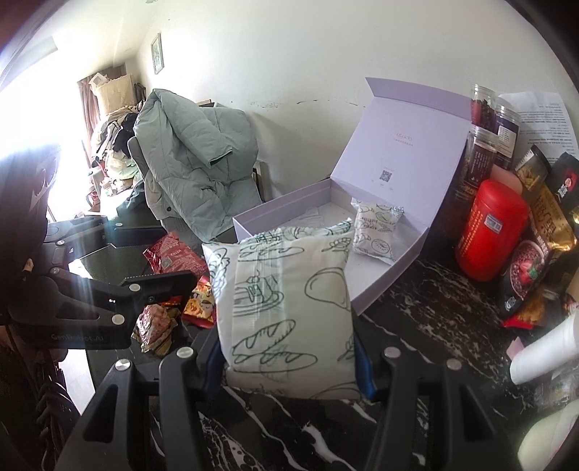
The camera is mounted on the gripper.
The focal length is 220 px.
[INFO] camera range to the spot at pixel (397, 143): 34.0 centimeters
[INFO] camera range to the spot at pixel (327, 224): 40.7 centimeters
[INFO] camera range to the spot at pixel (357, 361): 7.8 centimeters
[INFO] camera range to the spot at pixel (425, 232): 29.7 centimeters
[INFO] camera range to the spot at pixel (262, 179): 101.9 centimeters
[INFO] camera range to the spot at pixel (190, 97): 111.7 centimeters
